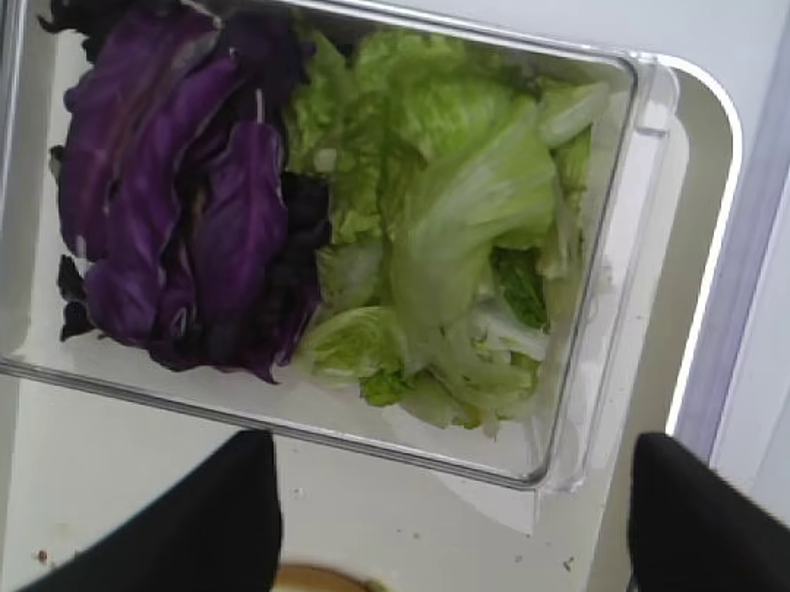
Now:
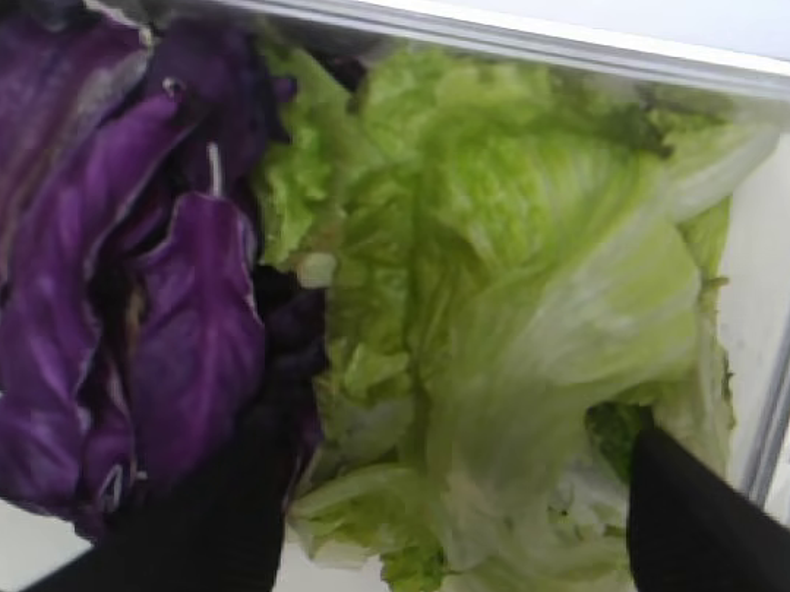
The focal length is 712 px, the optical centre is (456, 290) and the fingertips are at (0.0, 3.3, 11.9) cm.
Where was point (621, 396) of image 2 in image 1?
[509, 239]
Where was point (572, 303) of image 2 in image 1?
[475, 174]
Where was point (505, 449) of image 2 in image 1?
[437, 269]
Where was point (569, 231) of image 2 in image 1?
[478, 139]
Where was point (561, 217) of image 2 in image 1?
[475, 135]
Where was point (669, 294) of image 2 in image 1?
[533, 169]
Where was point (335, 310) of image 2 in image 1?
[336, 187]
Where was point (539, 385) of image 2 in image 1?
[456, 224]
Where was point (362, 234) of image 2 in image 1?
[353, 136]
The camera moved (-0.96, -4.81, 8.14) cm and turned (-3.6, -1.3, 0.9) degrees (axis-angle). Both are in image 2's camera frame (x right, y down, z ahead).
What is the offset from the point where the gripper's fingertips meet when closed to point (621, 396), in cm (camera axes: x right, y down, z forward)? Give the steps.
Same point in image 1: (509, 239)
Lens distortion: small
Corrected for the turn = (509, 239) rotated by (3.6, 1.3, -0.9) degrees = (525, 193)
Shift in y = 193 - 396 = -203 px
Pixels from centre = 193 - 290 = -97 px
Depth = (focal length * move down - pixels from centre * move ahead) / shift = (712 * (-4.81) - (-97) * 8.14) / (-203) = (-3424.72 - (-789.58)) / (-203) = -2635.14 / (-203) = 13.0 cm
Right of the camera = (x - centre x) * depth / focal length = (621 - 456) * 13.0 / 712 = 3.0 cm
Down from the camera = (y - centre y) * depth / focal length = (396 - 290) * 13.0 / 712 = 1.9 cm
Offset = (right, down, depth) - fingertips = (3.0, 1.9, 13.0) - (0.0, 3.3, 11.9) = (3.0, -1.4, 1.1) cm
Between the fingers? maybe
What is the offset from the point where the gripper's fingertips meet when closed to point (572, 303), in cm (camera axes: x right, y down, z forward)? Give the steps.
Same point in image 1: (475, 174)
Lens distortion: small
Corrected for the turn = (475, 174) rotated by (3.6, 1.3, -0.9) degrees = (489, 127)
Shift in y = 127 - 303 = -176 px
Pixels from centre = 127 - 290 = -163 px
Depth = (focal length * move down - pixels from centre * move ahead) / shift = (712 * (-4.81) - (-163) * 8.14) / (-176) = (-3424.72 - (-1326.82)) / (-176) = -2097.9 / (-176) = 11.9 cm
Right of the camera = (x - centre x) * depth / focal length = (572 - 456) * 11.9 / 712 = 1.9 cm
Down from the camera = (y - centre y) * depth / focal length = (303 - 290) * 11.9 / 712 = 0.2 cm
Offset = (right, down, depth) - fingertips = (1.9, 0.2, 11.9) - (0.0, 3.3, 11.9) = (1.9, -3.1, 0.0) cm
Between the fingers? no
